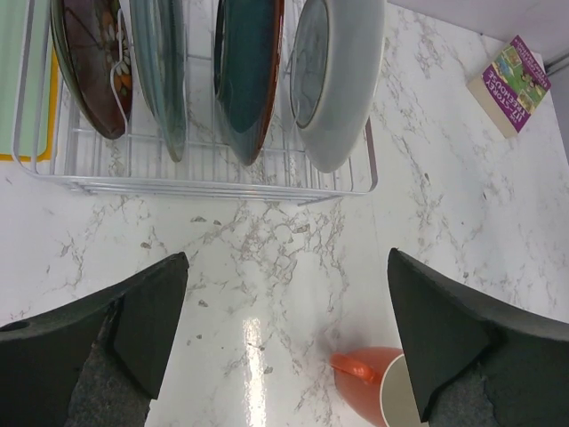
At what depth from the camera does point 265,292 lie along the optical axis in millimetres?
401

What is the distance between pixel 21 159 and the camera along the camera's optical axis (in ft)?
1.086

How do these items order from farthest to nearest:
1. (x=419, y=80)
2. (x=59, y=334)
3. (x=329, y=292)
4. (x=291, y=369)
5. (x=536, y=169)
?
(x=536, y=169) → (x=419, y=80) → (x=329, y=292) → (x=291, y=369) → (x=59, y=334)

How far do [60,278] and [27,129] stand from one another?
150 millimetres

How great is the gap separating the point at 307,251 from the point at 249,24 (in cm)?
26.8

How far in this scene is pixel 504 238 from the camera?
1.925 ft

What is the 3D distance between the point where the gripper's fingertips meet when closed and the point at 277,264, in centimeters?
26.9

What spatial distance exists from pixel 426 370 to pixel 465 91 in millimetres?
656

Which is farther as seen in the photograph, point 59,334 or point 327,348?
point 327,348

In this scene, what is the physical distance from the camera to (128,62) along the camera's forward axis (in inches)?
15.01

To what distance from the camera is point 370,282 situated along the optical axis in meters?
0.461

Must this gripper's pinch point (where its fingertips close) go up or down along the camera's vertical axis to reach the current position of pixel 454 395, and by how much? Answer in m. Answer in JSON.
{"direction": "down", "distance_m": 0.027}

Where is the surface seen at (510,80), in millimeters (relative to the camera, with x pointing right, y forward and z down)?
(421, 656, -255)

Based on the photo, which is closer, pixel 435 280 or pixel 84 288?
pixel 435 280

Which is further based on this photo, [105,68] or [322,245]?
[322,245]

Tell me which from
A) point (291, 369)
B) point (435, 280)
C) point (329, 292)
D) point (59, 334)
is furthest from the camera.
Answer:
point (329, 292)

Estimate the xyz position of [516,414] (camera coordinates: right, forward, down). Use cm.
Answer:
(4.4, 6.7, 3.9)

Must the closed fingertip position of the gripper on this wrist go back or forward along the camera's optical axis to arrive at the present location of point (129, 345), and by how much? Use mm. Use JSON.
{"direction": "back", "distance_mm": 53}

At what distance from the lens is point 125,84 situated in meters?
0.374

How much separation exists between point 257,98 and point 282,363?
0.941ft

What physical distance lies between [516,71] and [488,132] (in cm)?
15.1

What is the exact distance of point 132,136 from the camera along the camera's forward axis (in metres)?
0.376

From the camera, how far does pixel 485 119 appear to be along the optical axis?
638 millimetres

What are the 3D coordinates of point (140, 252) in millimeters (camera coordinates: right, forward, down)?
(-153, 358, 39)

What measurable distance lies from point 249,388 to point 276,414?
0.042 metres

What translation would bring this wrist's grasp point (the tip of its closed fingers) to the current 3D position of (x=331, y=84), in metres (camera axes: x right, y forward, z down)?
(0.037, 0.148, -0.130)

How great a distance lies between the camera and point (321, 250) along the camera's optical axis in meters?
0.442
